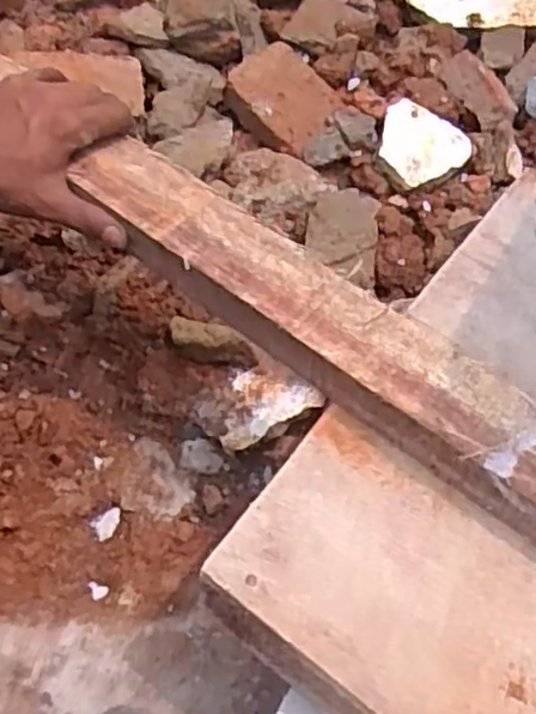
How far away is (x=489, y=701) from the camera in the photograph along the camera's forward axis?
42.1cm

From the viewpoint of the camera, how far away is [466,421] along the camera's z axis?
0.461 m

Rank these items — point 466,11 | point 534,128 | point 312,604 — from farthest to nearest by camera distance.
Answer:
point 466,11 → point 534,128 → point 312,604

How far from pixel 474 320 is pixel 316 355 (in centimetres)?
13.1

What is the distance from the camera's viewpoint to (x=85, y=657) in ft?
1.967

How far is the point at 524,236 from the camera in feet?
1.926

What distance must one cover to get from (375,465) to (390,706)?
0.433ft

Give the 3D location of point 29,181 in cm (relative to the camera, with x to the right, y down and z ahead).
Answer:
(-16.1, -11.9, 52.9)

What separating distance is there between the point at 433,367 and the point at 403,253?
23.4 centimetres

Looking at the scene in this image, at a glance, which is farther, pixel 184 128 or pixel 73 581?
pixel 184 128

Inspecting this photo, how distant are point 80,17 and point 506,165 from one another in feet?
1.661

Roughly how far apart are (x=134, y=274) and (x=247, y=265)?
9.00 inches

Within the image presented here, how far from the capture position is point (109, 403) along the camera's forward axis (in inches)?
27.51

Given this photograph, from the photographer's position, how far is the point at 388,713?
0.414m

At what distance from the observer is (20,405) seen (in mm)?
717

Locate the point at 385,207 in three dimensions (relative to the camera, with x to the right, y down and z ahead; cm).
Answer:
(10.9, -13.7, 71.7)

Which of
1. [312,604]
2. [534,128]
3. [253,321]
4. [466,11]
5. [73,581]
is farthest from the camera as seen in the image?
[466,11]

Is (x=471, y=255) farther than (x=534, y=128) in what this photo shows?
No

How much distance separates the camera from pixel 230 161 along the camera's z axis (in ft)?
2.491

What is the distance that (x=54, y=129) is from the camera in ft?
1.742

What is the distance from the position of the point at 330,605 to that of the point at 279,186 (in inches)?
16.53

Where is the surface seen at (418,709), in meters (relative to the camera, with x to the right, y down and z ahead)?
(0.076, 0.176, 0.416)
